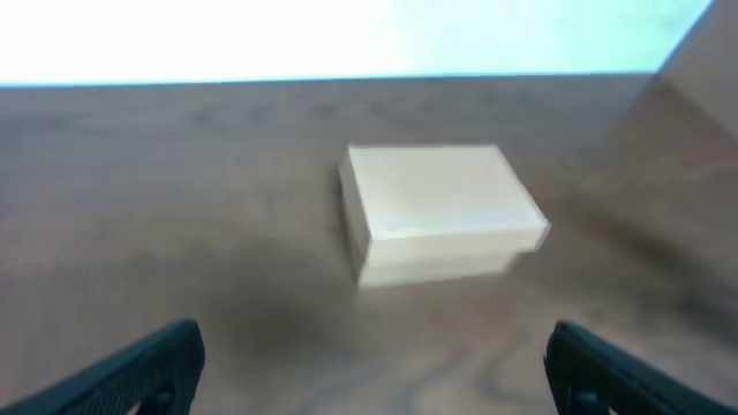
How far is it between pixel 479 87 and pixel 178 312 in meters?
0.668

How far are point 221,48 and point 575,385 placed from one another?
681mm

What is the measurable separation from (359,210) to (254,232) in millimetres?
152

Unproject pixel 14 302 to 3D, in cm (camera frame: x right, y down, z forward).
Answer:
(-35.2, 9.3, 36.5)

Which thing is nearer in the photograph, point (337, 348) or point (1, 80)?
point (337, 348)

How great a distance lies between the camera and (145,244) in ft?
1.398

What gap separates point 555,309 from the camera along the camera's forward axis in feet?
1.491

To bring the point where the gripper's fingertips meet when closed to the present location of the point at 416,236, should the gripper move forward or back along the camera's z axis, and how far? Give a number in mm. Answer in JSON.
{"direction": "forward", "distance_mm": 268}

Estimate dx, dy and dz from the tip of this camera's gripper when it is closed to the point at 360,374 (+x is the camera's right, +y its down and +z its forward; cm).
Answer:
(-1.1, 13.2, 27.8)

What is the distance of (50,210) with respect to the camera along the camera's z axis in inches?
17.14

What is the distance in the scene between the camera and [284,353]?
14.76 inches

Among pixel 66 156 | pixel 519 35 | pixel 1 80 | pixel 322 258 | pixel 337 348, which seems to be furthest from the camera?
pixel 519 35

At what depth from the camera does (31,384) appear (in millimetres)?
325

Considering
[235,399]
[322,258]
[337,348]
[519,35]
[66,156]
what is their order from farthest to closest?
[519,35] → [66,156] → [322,258] → [337,348] → [235,399]

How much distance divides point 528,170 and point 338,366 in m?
0.439

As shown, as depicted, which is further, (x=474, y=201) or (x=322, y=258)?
(x=322, y=258)

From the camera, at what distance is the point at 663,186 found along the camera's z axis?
64.5 cm

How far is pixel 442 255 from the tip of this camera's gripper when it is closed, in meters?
0.308

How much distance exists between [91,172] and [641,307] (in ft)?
2.398

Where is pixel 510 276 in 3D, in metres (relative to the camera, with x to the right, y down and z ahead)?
(0.177, 0.087, 0.477)

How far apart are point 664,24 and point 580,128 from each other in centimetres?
40.2

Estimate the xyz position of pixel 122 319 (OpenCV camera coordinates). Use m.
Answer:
(-0.249, 0.111, 0.370)

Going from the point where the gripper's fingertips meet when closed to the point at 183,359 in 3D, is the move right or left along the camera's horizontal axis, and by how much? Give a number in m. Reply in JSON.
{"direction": "left", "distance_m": 0.043}

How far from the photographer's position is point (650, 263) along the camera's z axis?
527 millimetres

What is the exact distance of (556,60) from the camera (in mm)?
836

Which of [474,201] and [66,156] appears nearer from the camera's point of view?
[474,201]

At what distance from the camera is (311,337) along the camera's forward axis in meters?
0.389
